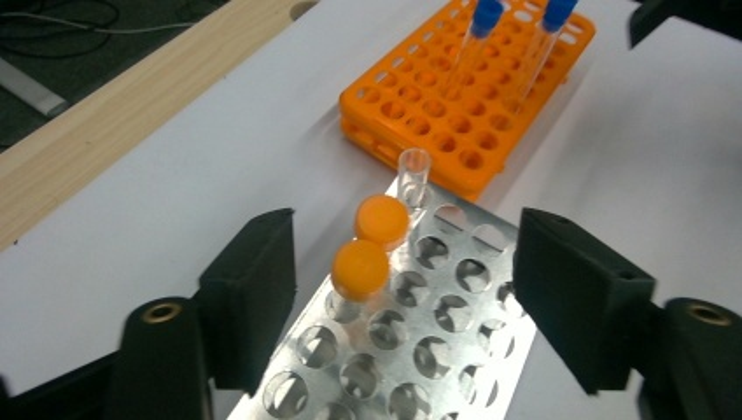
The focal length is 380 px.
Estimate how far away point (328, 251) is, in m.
0.273
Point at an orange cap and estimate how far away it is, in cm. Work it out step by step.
Location: (361, 261)
Edge pixels: (351, 297), (369, 243)
Apparent span = √((369 − 351)² + (297 − 243)²) = 57 px
True span ≈ 2.0 cm
Distance = focal length × true span ÷ apparent span = 380 × 2.0 ÷ 57 = 13.3 cm
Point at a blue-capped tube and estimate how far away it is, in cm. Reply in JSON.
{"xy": [468, 49], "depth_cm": 24.7}
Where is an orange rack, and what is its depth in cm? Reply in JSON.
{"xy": [399, 118], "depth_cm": 28.7}
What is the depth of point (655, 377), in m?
0.063
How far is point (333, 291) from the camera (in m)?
0.184
